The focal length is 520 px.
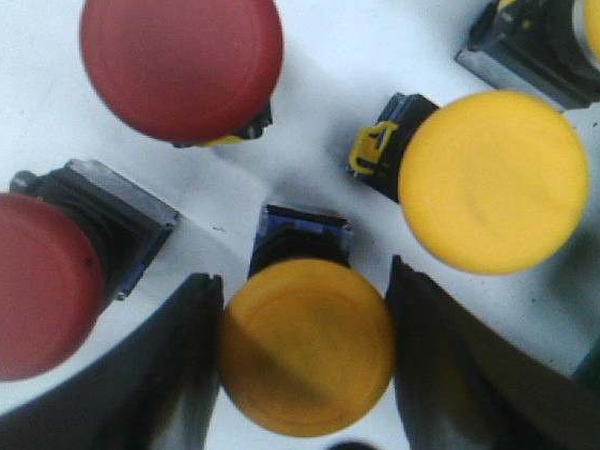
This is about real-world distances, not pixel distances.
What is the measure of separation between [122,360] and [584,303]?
169 millimetres

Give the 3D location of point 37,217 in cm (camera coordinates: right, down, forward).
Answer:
(-5.1, -0.2, 10.4)

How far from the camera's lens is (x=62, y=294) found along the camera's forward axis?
4.17 inches

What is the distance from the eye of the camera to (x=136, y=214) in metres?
0.151

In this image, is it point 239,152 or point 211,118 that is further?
point 239,152

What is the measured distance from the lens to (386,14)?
0.171 meters

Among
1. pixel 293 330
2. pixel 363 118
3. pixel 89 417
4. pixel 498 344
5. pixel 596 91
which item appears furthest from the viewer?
pixel 363 118

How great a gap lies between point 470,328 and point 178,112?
2.63 inches

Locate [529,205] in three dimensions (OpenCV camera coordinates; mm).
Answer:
(47, -4, 107)

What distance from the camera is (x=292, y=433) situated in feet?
0.374

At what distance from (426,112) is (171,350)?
0.094m

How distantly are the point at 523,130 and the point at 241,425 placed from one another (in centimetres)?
14.5

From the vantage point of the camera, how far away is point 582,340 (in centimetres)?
19.4

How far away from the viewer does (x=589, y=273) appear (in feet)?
0.624

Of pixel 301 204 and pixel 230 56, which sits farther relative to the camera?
pixel 301 204

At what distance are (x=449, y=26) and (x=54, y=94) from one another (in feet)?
0.436

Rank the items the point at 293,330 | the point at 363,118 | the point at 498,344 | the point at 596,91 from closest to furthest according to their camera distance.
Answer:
1. the point at 498,344
2. the point at 293,330
3. the point at 596,91
4. the point at 363,118

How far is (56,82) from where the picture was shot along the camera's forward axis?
170 millimetres

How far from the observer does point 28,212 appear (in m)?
0.103

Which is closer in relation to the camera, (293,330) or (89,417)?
(89,417)

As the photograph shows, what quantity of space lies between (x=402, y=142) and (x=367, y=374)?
0.063 m

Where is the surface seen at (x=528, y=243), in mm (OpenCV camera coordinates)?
(47, 4, 109)

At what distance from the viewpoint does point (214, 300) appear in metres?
0.118
